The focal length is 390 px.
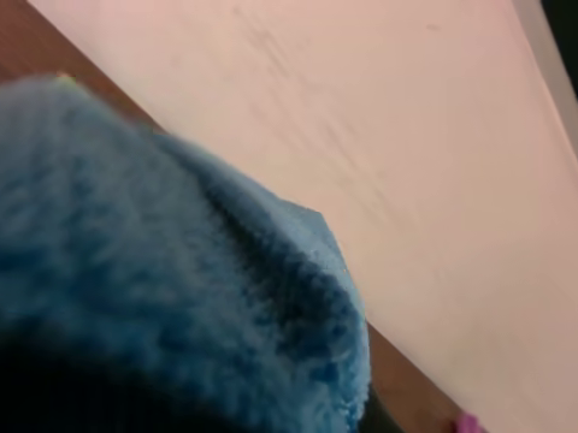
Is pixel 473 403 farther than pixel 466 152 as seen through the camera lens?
Yes

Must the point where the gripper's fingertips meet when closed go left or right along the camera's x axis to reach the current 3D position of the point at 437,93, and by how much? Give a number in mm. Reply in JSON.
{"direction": "right", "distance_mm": 156}

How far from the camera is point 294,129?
467 mm

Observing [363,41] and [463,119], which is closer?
[363,41]

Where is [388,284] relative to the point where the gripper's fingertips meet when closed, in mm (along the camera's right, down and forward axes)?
(153, 74, 517)

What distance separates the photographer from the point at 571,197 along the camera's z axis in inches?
18.34

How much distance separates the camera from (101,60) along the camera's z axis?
433mm

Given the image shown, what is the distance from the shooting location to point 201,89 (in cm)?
45.2

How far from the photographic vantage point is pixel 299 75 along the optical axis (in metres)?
0.424

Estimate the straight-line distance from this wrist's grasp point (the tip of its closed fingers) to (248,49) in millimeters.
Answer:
385

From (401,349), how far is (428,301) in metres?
0.150

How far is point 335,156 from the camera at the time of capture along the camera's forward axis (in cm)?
48.1

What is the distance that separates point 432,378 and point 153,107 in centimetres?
70.6

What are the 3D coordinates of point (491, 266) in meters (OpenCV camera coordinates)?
(0.296, 0.073, 0.553)

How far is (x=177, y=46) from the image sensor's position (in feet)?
1.391

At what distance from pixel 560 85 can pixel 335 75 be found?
235 mm

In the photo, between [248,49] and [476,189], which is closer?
[248,49]

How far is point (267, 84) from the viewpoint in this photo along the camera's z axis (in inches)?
17.20

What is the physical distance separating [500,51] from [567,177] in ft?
0.613

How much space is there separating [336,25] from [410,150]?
0.165 meters

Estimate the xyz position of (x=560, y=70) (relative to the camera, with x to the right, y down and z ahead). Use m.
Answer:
(0.276, -0.149, 0.380)

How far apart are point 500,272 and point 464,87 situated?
0.296m

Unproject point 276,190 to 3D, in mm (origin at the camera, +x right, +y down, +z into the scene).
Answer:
(-16, -35, 528)

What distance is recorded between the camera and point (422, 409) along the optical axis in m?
0.700

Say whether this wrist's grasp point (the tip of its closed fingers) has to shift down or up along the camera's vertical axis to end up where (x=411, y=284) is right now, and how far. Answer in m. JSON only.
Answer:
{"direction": "down", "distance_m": 0.073}

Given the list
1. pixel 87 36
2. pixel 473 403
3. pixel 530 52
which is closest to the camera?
pixel 530 52

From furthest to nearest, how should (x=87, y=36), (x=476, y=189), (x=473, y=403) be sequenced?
(x=473, y=403) > (x=476, y=189) > (x=87, y=36)
